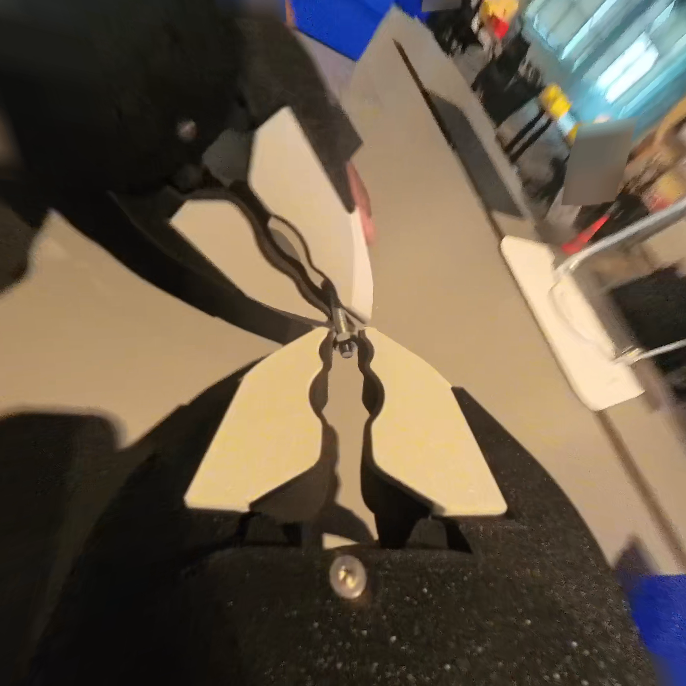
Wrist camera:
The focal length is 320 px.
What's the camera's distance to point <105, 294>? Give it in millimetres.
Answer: roughly 155 millimeters
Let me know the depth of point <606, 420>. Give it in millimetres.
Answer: roughly 333 millimeters
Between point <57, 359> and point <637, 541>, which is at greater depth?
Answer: point <637, 541>
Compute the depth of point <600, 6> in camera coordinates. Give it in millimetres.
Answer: roughly 4839 millimeters
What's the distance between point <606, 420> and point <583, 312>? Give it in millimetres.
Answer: roughly 145 millimeters
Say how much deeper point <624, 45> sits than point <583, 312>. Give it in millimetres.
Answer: roughly 4464 millimeters
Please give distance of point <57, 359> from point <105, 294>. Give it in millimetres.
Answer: roughly 37 millimeters
